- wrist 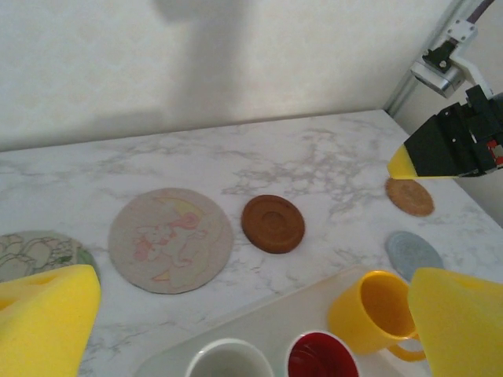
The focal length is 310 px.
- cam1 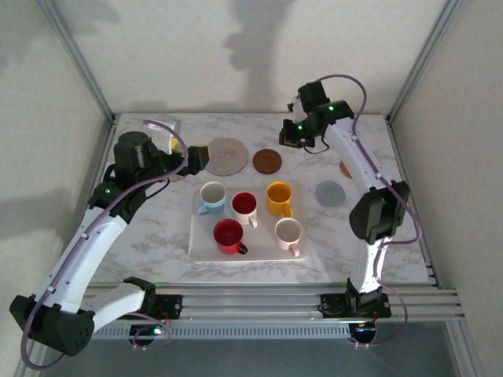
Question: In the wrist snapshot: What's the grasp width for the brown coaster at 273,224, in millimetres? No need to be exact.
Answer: 108 millimetres

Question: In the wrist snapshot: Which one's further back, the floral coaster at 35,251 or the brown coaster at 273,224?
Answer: The brown coaster

